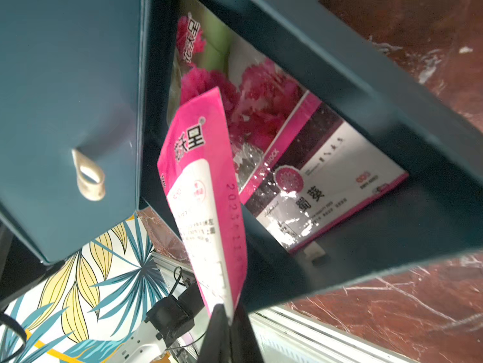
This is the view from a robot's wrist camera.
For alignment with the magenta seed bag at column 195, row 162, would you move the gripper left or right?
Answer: left
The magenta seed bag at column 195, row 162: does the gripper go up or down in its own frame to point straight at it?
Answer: up
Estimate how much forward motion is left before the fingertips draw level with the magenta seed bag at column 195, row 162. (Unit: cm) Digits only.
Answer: 2.6
